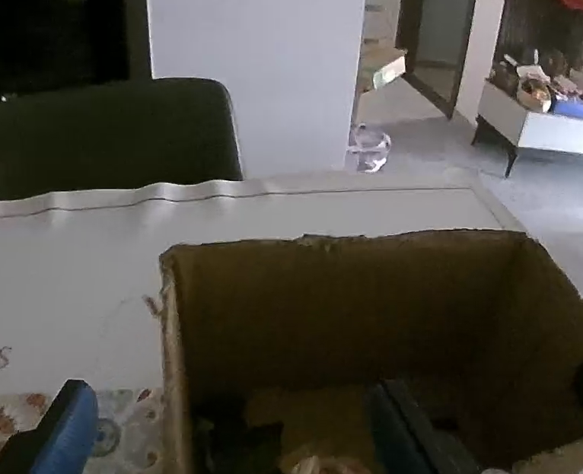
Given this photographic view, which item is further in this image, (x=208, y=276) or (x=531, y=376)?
(x=531, y=376)

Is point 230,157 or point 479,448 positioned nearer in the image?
point 479,448

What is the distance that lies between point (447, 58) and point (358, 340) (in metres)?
3.21

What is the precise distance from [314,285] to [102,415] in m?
0.19

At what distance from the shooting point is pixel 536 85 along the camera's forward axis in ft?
6.38

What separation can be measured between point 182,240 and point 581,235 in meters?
2.06

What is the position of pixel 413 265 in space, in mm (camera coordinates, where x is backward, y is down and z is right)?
(-272, 16, 73)

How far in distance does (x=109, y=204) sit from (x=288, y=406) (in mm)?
329

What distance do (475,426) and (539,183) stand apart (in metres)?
2.27

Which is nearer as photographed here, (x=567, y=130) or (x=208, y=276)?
(x=208, y=276)

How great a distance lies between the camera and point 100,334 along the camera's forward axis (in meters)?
0.37

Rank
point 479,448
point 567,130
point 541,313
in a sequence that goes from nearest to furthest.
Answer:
point 541,313 → point 479,448 → point 567,130

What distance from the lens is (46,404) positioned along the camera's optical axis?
307 mm

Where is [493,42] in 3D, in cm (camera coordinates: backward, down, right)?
(-216.9, -103.2, 109.1)

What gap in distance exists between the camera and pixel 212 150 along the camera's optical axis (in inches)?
22.82

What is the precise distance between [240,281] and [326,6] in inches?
45.00

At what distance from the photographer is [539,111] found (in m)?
1.94

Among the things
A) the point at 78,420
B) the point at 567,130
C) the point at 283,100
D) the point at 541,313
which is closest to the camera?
the point at 78,420

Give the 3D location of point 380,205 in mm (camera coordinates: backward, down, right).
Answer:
(-560, -38, 108)

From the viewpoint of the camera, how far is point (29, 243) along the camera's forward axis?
454 mm

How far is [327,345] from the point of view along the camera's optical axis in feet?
0.99

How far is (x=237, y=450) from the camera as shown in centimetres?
28.5

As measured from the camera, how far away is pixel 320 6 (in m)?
1.17
